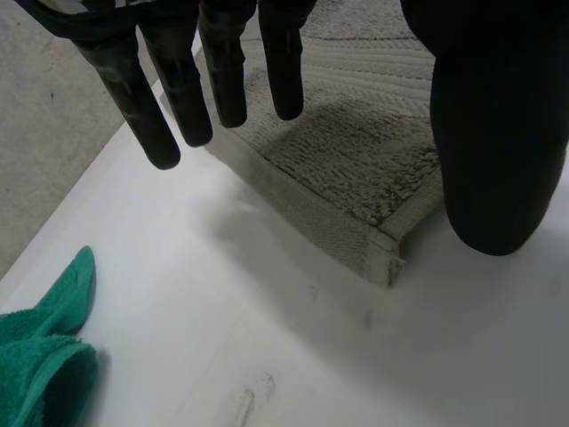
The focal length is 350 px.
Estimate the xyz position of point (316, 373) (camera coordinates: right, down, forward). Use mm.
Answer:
(10, 50, 110)

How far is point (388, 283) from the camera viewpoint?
115 millimetres

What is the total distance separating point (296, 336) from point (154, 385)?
0.079 m

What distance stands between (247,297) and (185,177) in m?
0.145

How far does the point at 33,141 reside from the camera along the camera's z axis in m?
0.528

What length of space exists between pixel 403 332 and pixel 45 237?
0.531 m

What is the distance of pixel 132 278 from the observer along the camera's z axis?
0.746 ft

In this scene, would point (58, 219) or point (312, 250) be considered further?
point (58, 219)

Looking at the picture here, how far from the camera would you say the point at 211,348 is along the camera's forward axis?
0.478 feet

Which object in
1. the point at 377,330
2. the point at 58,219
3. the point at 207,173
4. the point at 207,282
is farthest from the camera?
the point at 58,219

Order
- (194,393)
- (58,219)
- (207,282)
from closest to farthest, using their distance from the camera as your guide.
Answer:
(194,393) → (207,282) → (58,219)

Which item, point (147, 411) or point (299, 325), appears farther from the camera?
point (147, 411)

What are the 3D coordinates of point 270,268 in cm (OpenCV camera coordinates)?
(-0.6, 2.2, 15.0)

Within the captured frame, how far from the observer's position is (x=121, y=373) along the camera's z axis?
0.177 metres

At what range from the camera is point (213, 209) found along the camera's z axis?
209mm

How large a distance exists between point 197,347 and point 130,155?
32.7 centimetres

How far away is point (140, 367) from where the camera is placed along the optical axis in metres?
0.169

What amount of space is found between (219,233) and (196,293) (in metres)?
0.034

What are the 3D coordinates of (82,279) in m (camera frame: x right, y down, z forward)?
(-0.154, 0.048, 0.263)

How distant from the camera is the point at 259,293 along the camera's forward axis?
146mm

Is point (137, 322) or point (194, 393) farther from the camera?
point (137, 322)

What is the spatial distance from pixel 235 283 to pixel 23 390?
0.102m

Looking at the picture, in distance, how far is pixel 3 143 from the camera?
0.508 meters
